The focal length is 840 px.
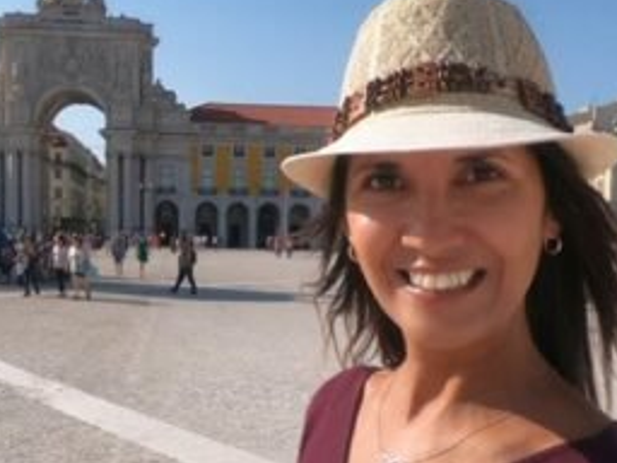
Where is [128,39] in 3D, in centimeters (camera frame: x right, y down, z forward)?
(-1332, -1425, 6083)

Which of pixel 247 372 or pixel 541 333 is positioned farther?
pixel 247 372

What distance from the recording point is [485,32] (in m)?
1.11

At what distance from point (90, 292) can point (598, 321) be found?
44.6 feet

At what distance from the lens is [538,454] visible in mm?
983

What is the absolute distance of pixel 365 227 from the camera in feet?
3.64

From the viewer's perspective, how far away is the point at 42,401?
5.63 m

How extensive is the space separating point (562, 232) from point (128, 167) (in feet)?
199

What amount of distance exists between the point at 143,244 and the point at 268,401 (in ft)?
57.3

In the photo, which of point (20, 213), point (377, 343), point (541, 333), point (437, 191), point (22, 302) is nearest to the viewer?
point (437, 191)

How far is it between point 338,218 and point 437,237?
356 mm

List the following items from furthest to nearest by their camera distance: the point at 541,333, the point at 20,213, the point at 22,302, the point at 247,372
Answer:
the point at 20,213, the point at 22,302, the point at 247,372, the point at 541,333

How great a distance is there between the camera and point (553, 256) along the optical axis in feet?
4.13

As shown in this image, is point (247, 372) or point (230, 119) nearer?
point (247, 372)

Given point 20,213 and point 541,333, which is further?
point 20,213

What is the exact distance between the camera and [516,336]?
44.5 inches

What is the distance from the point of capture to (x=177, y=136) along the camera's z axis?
6359 cm

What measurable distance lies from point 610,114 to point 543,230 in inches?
2732

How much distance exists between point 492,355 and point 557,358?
158 mm

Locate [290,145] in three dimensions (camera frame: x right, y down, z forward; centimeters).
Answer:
(-170, -644, 6456)

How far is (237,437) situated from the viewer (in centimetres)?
519

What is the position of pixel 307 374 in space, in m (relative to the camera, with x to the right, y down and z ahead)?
(-0.06, 1.25, 7.55)

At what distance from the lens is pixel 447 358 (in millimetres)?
1144
